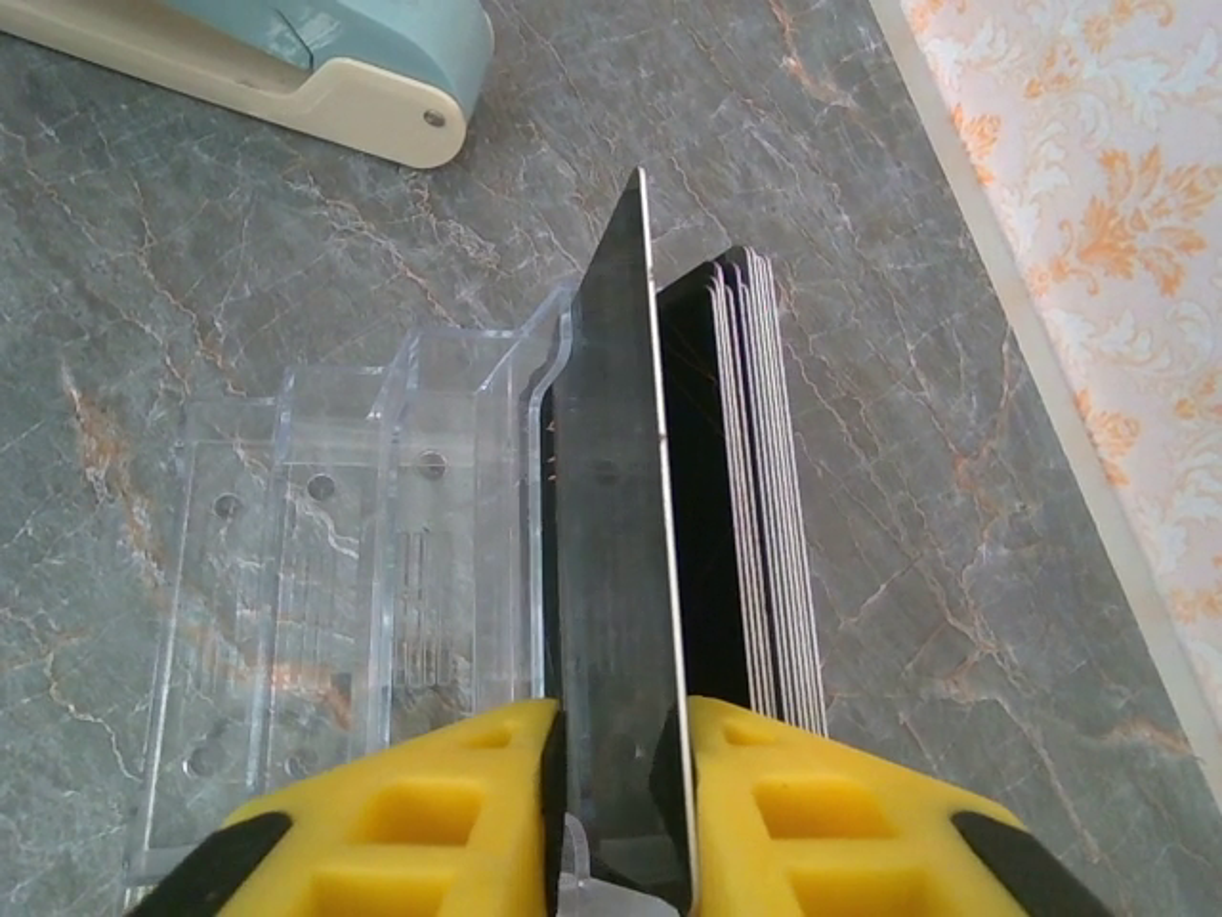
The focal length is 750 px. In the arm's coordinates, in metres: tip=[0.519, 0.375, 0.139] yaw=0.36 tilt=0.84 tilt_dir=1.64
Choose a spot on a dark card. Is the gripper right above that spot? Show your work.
Dark card: at (611, 574)
Where the gripper would land: (621, 733)
Error right in the image ≈ -0.001 m
Error up in the image ≈ 0.021 m
Image right, in the arm's axes = (cos(yaw), sin(yaw)) = (cos(0.36), sin(0.36)) = (0.936, 0.352)
Image up, in the arm's axes = (-sin(yaw), cos(yaw)) = (-0.352, 0.936)
Move = error right × image right + error up × image up = -0.001 × (0.936, 0.352) + 0.021 × (-0.352, 0.936) = (-0.008, 0.019) m
New position = tip + move = (0.519, 0.375) + (-0.008, 0.019) = (0.511, 0.394) m
Length of the move = √((-0.008)² + 0.019²) = 0.021 m
Lined up (within 0.02 m)? 0.021 ≥ 0.02, so no
